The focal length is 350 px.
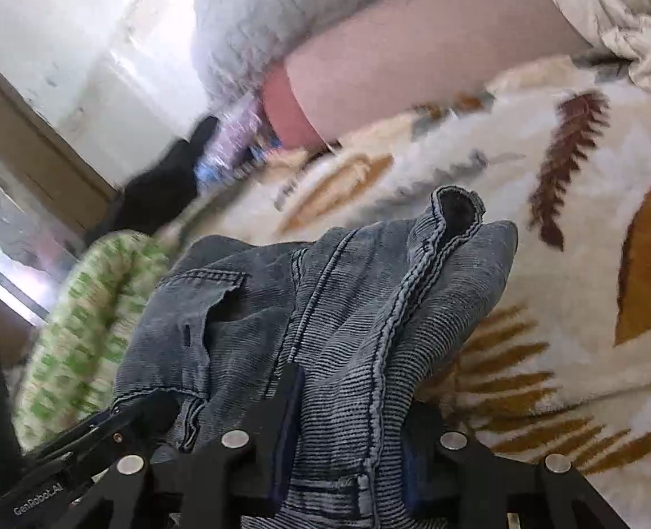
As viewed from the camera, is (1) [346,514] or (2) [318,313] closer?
(1) [346,514]

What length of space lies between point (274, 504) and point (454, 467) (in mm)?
42

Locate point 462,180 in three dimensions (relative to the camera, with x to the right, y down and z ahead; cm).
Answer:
(12.6, -7.9, 30.3)

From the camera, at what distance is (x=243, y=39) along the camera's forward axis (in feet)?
1.550

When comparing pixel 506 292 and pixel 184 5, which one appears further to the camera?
pixel 184 5

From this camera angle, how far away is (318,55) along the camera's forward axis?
18.78 inches

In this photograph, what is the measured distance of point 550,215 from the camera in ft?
0.720

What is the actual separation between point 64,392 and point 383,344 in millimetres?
489

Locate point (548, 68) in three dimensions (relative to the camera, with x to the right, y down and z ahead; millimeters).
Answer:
(274, -250, 323)

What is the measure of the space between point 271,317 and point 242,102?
1.864 ft

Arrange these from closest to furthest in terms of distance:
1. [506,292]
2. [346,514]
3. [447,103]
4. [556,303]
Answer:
1. [346,514]
2. [556,303]
3. [506,292]
4. [447,103]

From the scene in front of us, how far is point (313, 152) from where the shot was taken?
54.8 centimetres

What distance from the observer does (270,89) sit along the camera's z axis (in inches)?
22.11

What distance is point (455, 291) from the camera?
127 mm

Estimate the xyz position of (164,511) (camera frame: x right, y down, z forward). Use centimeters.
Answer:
(-3.8, 5.7, 6.1)

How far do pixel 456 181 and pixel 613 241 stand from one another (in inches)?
6.33

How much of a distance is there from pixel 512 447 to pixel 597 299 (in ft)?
0.330

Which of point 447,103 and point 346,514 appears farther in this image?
point 447,103

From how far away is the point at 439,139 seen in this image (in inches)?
14.91

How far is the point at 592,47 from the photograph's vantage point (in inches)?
11.10

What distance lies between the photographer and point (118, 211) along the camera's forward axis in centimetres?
64.5

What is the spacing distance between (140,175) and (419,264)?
2.560ft

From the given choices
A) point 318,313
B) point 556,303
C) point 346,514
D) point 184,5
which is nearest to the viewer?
point 346,514
